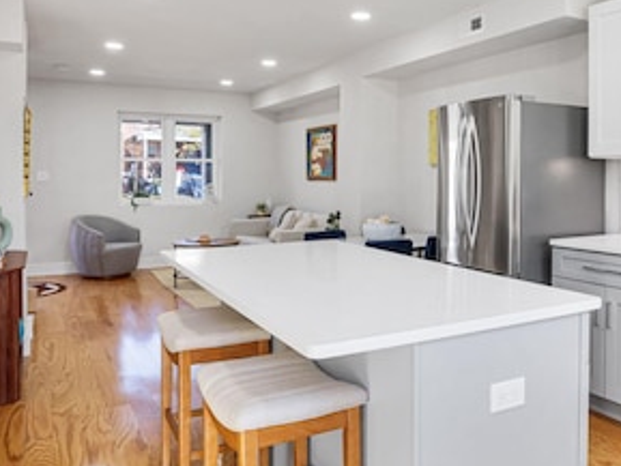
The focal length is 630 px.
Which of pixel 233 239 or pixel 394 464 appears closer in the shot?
pixel 394 464

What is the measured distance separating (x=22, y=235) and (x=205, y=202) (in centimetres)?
431

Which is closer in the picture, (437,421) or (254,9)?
(437,421)

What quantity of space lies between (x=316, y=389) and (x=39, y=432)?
2.17 m

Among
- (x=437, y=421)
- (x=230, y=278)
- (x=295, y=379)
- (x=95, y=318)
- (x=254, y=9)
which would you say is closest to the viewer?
(x=437, y=421)

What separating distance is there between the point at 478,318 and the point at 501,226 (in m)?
2.08

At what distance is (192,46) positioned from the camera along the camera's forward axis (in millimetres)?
6046

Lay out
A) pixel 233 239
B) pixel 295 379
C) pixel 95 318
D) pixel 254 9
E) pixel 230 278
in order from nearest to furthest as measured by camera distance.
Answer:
pixel 295 379
pixel 230 278
pixel 254 9
pixel 95 318
pixel 233 239

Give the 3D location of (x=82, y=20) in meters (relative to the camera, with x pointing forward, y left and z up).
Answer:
(5.15, 1.70, 1.66)

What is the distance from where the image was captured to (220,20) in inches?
198

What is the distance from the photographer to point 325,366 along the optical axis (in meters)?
2.13

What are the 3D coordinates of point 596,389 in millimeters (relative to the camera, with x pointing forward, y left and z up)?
(3152, -1502, -823)

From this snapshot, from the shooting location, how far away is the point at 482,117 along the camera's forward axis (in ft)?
11.9

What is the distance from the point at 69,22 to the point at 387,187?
3023 millimetres

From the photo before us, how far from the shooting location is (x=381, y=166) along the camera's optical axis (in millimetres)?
6053

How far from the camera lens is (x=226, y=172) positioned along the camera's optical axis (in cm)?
932

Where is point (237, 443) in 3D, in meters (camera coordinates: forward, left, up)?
(1.78, 0.18, -0.55)

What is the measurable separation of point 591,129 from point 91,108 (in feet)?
22.8

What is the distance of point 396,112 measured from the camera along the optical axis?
239 inches

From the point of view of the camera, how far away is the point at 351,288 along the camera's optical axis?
2.03 metres

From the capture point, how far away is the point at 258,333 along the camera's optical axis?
2537mm

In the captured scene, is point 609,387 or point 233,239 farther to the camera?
point 233,239

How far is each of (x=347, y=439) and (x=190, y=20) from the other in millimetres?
4087
